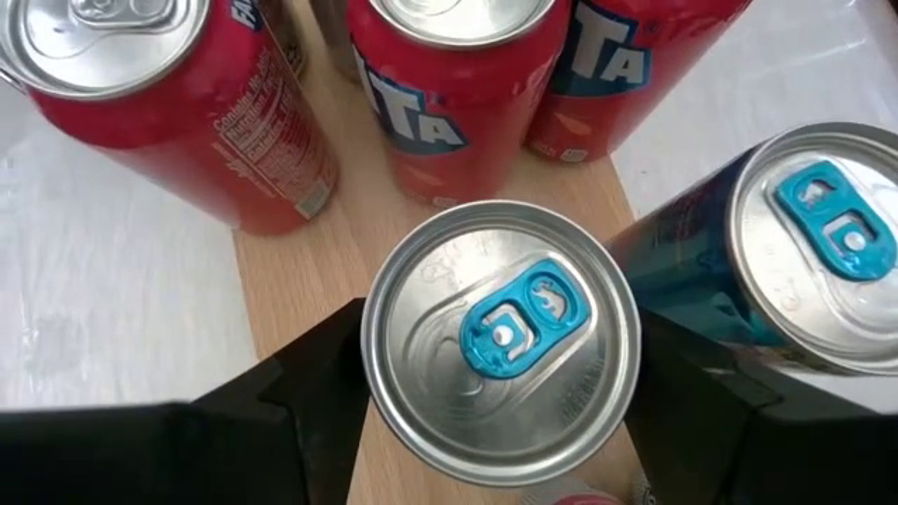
Operator: Is the strip of image to the left of the red can at (637, 39) narrower than the strip to its right?
Robot: no
Operator: To set a sponge in the opposite half of the image from the blue-tab can at (755, 261), should the robot put it in the left or right half?
Robot: left
Operator: If you rotated this photo by 180 degrees, would the blue-tab can at (755, 261) be the lower of the two, compared with the red can at (637, 39)?
Robot: no
